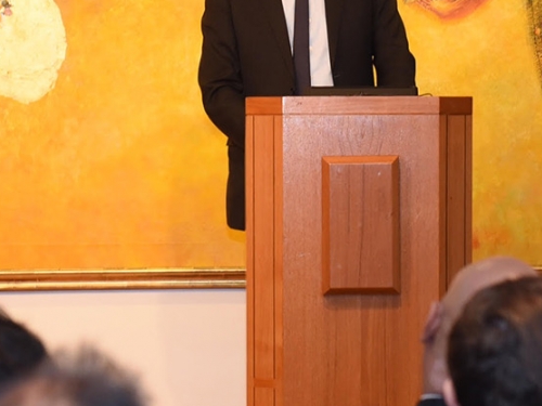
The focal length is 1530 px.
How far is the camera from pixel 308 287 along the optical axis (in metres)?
4.03

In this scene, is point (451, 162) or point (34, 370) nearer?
point (34, 370)

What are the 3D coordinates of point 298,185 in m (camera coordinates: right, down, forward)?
(0.07, -0.05, 4.04)

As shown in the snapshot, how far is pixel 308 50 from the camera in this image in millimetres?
4971

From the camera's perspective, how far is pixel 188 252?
21.3 ft

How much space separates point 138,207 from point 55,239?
14.8 inches

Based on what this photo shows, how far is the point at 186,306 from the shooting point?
651 cm

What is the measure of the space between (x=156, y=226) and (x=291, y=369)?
2539 mm

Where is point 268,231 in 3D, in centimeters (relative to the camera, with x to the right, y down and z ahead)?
(-1, 7, 407)

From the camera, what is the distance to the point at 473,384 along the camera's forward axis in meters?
2.07

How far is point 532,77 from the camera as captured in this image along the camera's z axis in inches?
260

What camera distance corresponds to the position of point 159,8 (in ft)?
21.2

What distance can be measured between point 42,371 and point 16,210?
495 cm

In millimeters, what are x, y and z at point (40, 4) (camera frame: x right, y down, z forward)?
(-967, -834, 6408)

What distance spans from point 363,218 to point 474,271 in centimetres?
119

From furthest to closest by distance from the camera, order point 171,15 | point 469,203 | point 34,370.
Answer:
point 171,15
point 469,203
point 34,370

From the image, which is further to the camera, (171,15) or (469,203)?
(171,15)

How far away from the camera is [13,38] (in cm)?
639

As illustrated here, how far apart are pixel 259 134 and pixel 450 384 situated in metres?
2.03

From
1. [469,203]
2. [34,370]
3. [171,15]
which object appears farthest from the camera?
[171,15]

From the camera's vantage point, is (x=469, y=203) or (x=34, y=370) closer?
(x=34, y=370)

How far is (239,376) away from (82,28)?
1.62m

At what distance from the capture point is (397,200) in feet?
13.2
